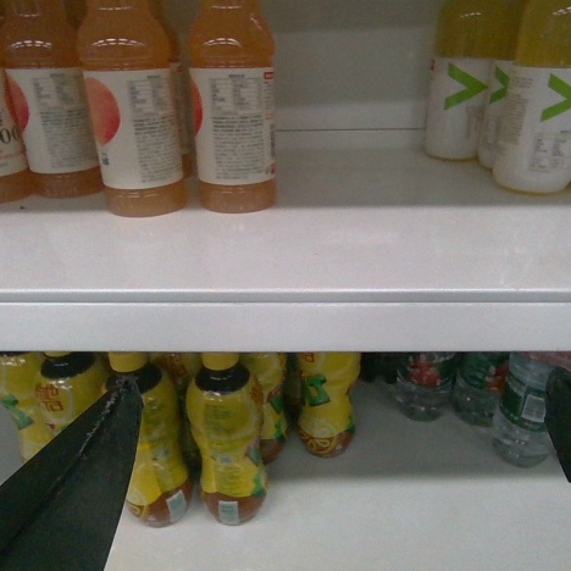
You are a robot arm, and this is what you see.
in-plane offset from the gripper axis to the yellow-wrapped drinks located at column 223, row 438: 6.6 centimetres left, 24.2 centimetres down
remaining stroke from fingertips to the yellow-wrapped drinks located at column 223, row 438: 21.2 centimetres
